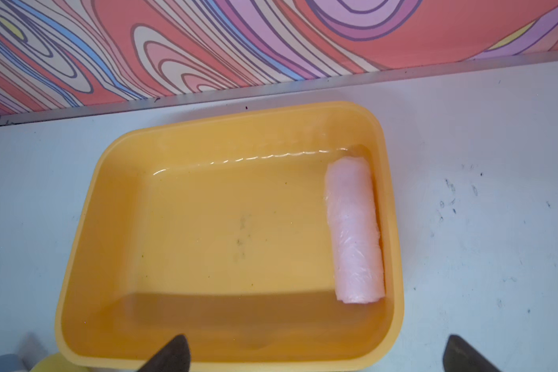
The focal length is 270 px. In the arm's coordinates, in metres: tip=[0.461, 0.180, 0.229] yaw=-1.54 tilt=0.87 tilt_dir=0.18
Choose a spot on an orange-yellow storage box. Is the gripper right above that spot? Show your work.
Orange-yellow storage box: at (84, 250)
Where the gripper would land: (348, 330)
Error right in the image ≈ -0.300 m
Error up in the image ≈ 0.076 m
Image right, in the arm's axes = (cos(yaw), sin(yaw)) = (cos(-1.54), sin(-1.54)) = (0.031, -1.000)
Image up, in the arm's axes = (-sin(yaw), cos(yaw)) = (1.000, 0.031)
Move = error right × image right + error up × image up = -0.300 × (0.031, -1.000) + 0.076 × (1.000, 0.031) = (0.067, 0.302) m
New position = tip + move = (0.461, 0.180) + (0.067, 0.302) = (0.528, 0.482) m
Length of the move = √(0.067² + 0.302²) = 0.309 m
Lined up (within 0.02 m)? 0.309 ≥ 0.02, so no
